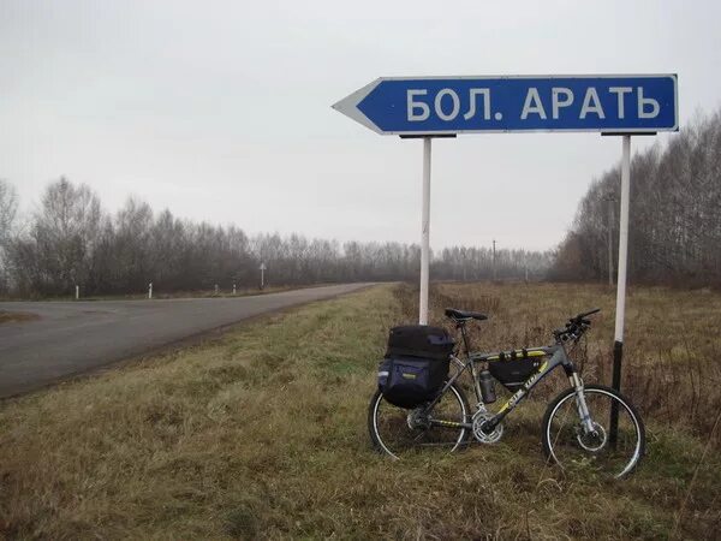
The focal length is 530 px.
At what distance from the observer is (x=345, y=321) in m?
13.7

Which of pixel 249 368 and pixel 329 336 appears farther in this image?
pixel 329 336

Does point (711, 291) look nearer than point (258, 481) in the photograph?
No

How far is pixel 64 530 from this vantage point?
284 cm

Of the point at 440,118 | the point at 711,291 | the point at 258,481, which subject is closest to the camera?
the point at 258,481

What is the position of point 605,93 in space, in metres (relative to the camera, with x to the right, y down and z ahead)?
(1.95, -1.41, 4.20)

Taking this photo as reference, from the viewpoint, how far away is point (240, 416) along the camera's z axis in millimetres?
5117

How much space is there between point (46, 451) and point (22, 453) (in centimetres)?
15

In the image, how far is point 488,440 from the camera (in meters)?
3.95

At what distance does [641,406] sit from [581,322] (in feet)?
7.01

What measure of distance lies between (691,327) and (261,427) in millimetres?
13435

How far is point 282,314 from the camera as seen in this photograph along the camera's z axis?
57.7ft

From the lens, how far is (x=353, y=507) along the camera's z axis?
3.16 metres

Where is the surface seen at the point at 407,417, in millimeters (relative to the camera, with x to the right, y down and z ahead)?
(373, 1158, 4141)

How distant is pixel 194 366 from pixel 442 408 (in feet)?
15.6

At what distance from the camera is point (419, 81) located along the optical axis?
4.31 metres

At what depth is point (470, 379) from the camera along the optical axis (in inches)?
168

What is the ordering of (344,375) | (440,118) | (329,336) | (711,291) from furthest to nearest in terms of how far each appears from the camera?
(711,291) → (329,336) → (344,375) → (440,118)

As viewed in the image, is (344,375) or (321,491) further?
(344,375)

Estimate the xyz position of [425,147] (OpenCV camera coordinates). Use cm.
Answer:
(55, -103, 440)

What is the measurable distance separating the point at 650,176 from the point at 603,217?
13052 millimetres

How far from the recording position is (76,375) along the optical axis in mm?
7797

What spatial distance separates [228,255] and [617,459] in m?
75.5
